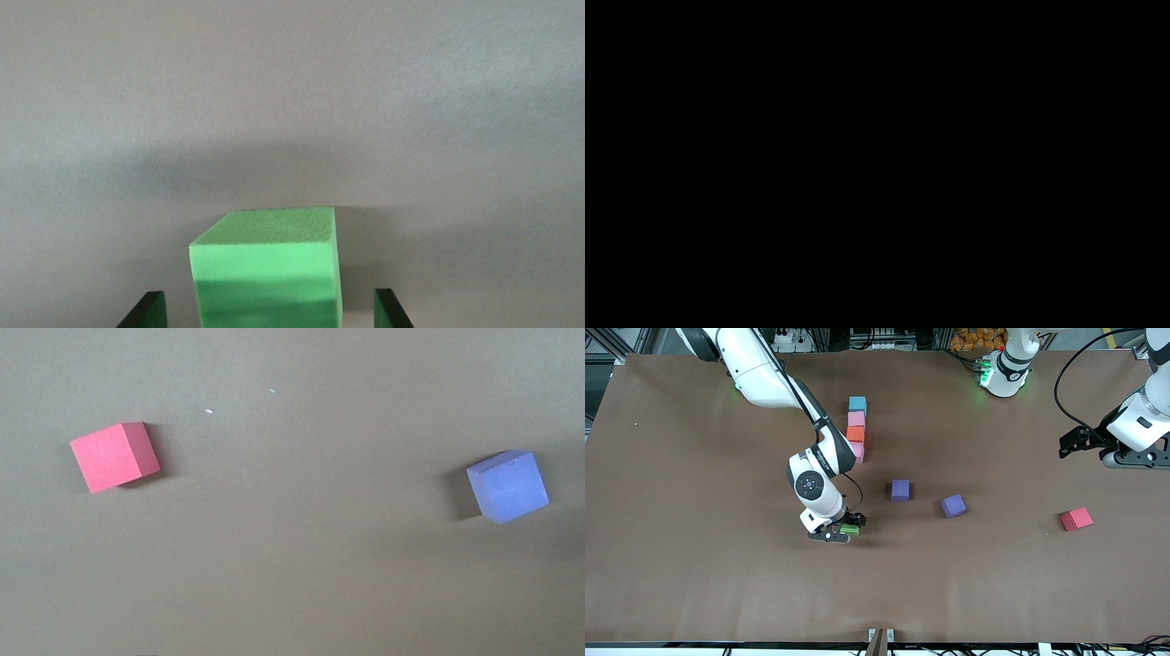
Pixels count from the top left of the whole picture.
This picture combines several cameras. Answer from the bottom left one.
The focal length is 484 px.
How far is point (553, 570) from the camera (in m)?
0.592
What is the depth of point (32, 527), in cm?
57.8
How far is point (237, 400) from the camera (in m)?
0.554
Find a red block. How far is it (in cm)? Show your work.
Position in the image: (115, 456)
Opposite edges: (80, 469), (151, 443)
Size in the image = √((151 − 80)² + (469 − 443)²) = 76 px
True size ≈ 8.0 cm
Depth = focal length × true size ÷ size in the image = 484 × 8.0 ÷ 76 = 50.9 cm
